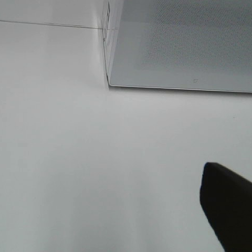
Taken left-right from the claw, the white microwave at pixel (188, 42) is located 16.4 centimeters right.
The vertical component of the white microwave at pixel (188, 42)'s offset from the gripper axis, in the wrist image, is 2.8 centimeters up.
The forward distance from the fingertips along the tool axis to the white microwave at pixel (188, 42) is 36.7 centimeters.
